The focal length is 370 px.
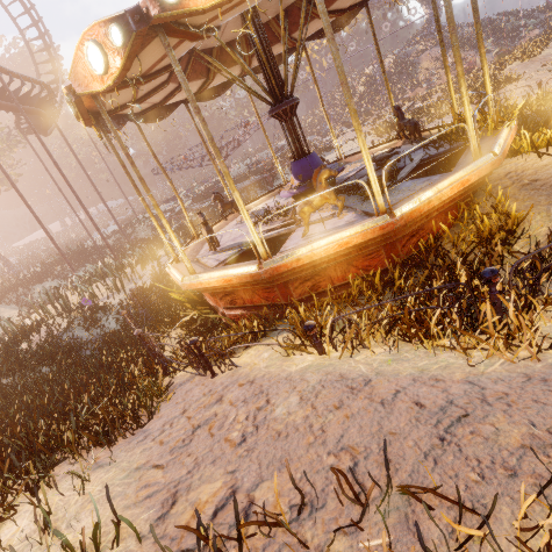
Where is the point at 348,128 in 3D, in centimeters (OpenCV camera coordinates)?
(745, -1515, 4081)

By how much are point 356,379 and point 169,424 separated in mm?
2407

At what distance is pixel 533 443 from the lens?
2.22 metres

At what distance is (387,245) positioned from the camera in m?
6.01

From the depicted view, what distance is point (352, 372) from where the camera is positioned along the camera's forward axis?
3.82 meters

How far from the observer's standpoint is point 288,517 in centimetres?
230

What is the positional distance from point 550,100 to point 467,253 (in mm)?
7261

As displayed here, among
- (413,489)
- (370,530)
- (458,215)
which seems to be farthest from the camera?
(458,215)

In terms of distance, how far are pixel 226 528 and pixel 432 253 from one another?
14.9ft

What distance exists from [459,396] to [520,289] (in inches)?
74.5

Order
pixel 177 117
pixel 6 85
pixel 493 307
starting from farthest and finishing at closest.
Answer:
pixel 177 117
pixel 6 85
pixel 493 307

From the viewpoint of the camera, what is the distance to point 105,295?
1485cm

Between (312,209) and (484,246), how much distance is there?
262 centimetres

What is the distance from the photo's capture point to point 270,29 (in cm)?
943

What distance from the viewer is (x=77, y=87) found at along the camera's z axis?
19.2ft

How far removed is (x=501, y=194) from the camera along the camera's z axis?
618 cm

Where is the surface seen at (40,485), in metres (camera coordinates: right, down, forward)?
(-2.37, 2.11, 3.48)

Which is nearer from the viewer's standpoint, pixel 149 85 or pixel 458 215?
pixel 458 215

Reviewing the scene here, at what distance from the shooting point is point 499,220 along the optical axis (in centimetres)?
579

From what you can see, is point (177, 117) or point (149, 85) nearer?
point (149, 85)

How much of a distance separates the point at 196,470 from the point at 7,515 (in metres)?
2.01

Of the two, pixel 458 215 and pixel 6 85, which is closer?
pixel 458 215

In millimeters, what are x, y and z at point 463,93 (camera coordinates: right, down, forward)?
(2750, -2650, 5865)
